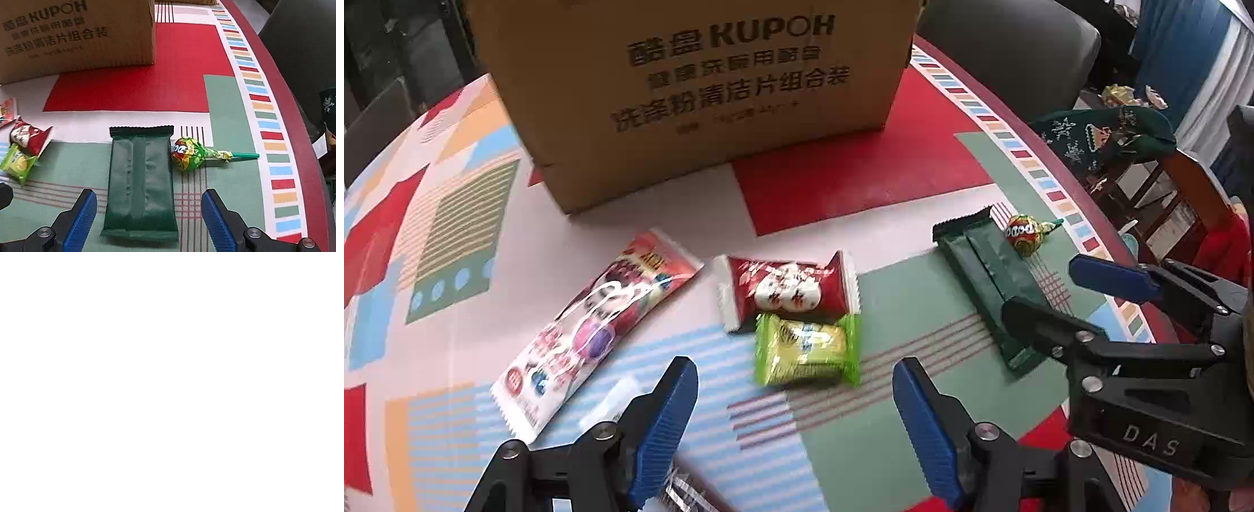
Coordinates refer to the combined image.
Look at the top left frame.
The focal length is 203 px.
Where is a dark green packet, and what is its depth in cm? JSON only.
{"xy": [141, 184], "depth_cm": 14.2}
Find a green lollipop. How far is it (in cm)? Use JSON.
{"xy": [189, 157], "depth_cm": 14.0}
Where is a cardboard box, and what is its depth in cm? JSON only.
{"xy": [67, 20], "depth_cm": 16.6}
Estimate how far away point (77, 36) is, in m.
0.185
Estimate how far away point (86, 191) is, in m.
0.109
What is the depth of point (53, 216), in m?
0.139
